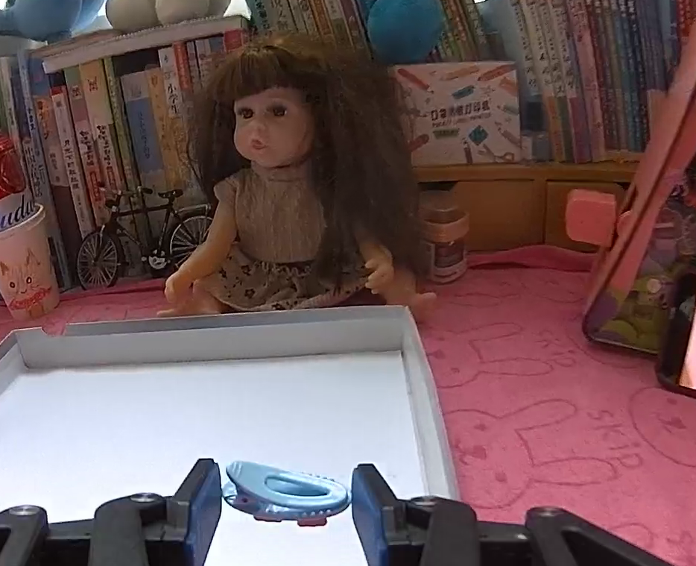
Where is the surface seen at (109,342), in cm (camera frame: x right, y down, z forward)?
(-17.4, 4.2, 37.8)

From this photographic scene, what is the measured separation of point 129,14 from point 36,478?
0.450m

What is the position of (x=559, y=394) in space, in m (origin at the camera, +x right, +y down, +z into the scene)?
(0.135, 0.067, 0.329)

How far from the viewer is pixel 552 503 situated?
24.7 cm

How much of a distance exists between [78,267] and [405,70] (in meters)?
0.379

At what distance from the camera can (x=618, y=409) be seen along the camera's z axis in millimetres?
311

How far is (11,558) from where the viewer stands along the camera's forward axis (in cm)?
6.1

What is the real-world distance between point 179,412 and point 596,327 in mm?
290

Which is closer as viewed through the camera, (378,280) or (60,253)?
(378,280)

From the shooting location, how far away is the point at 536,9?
467 millimetres

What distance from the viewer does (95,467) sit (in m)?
0.279

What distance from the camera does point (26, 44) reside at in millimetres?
492

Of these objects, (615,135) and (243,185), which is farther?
(615,135)

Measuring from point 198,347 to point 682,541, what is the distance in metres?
0.326

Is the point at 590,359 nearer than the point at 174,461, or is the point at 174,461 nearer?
the point at 174,461

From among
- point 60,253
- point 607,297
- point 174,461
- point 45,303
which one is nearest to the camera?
point 174,461

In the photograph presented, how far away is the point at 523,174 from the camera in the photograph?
50.8cm

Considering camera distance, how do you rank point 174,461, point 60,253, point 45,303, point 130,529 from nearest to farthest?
point 130,529, point 174,461, point 45,303, point 60,253

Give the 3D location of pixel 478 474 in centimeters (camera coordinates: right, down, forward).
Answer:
(6.9, 9.7, 27.1)

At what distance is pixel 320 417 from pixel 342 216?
171mm

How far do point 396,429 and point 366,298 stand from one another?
16.4 cm

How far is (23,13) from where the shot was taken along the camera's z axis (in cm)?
46.6

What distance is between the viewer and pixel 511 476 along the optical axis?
0.877 feet
